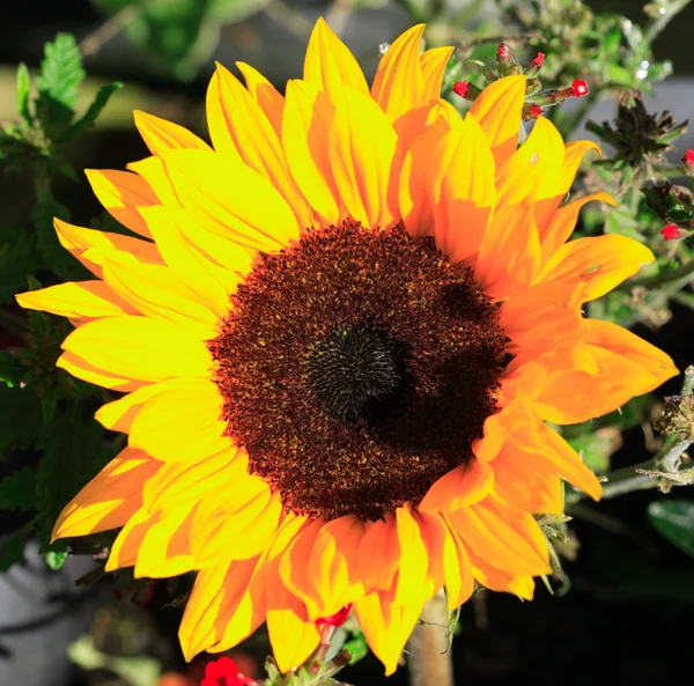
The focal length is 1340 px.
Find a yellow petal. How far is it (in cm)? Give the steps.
Position in the image: (250, 138)
Opposite edges: (212, 78), (309, 223)
Size in pixels = sqrt((309 - 212)^2 + (223 - 78)^2) = 174 px
True size ≈ 3.9 cm
Depth = focal length * true size / size in pixels = 1340 * 3.9 / 174 = 30.0 cm
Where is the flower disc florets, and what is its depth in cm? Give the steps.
Position in the image: (357, 369)
Opposite edges: (286, 506), (429, 237)
Size in pixels = sqrt((429 - 286)^2 + (506 - 237)^2) = 305 px
True size ≈ 7.4 cm
Depth = focal length * true size / size in pixels = 1340 * 7.4 / 305 = 32.5 cm
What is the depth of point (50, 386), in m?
0.322
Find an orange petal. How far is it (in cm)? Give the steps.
Position in the image: (363, 160)
Opposite edges: (351, 88), (375, 227)
Size in pixels = sqrt((375 - 351)^2 + (227 - 88)^2) = 141 px
True size ≈ 3.1 cm
Depth = focal length * true size / size in pixels = 1340 * 3.1 / 141 = 29.5 cm
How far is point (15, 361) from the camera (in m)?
0.324
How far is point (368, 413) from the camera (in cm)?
32.9
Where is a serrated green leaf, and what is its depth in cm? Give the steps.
Position in the image: (59, 80)
Opposite edges: (52, 124), (66, 34)
Size in pixels = sqrt((66 - 52)^2 + (124 - 34)^2) = 91 px
True size ≈ 2.4 cm
Depth = focal length * true size / size in pixels = 1340 * 2.4 / 91 = 35.3 cm
